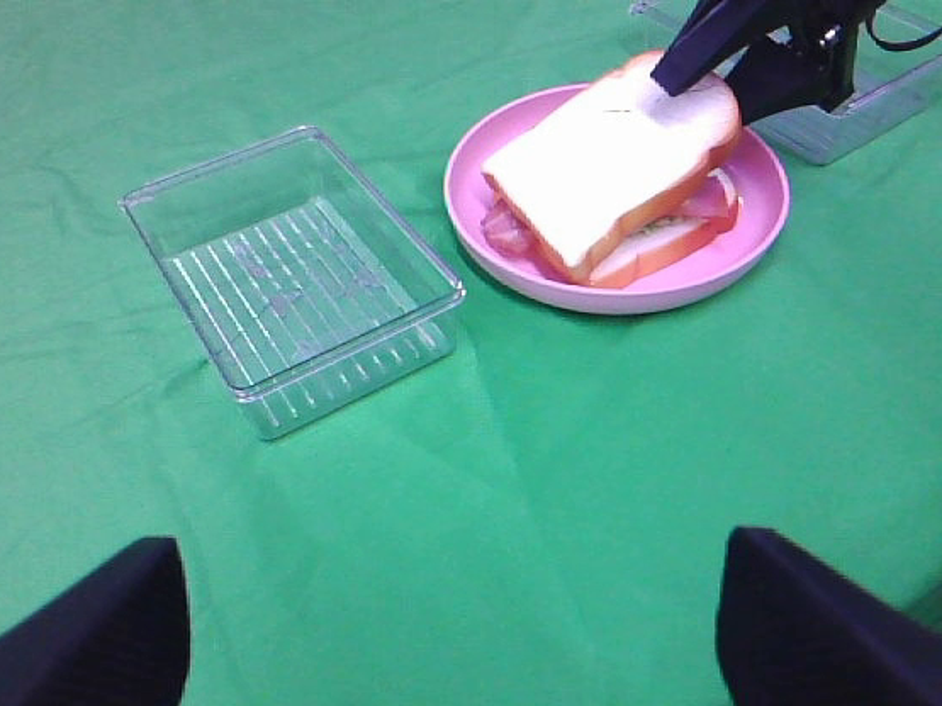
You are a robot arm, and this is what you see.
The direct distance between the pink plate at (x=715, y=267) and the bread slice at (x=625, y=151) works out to 8.8 centimeters.
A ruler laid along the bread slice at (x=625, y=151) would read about 13.3 centimeters.
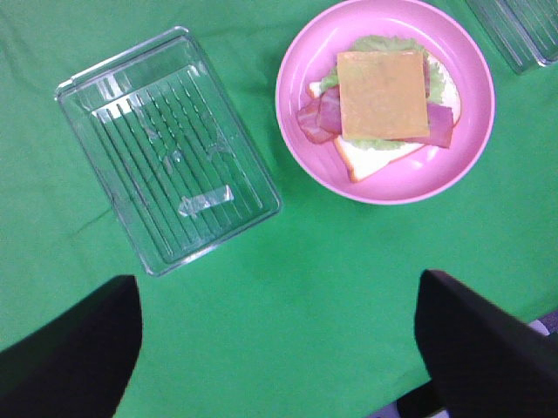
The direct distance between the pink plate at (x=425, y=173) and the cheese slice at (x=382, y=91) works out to 9.3 centimeters.
